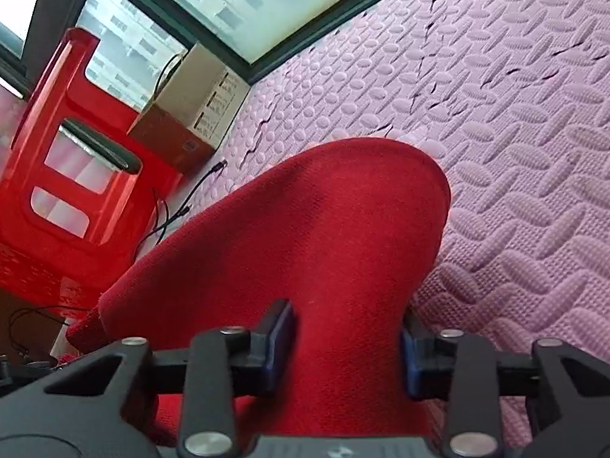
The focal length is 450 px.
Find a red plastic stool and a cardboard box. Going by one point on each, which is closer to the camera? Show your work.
Red plastic stool: pixel (28, 255), depth ~ 60.7 cm
Cardboard box: pixel (183, 123), depth ~ 72.4 cm
Depths: 60.7 < 72.4
Answer: red plastic stool
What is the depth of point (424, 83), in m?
0.37
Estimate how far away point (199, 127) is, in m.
0.75
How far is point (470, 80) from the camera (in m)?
0.32
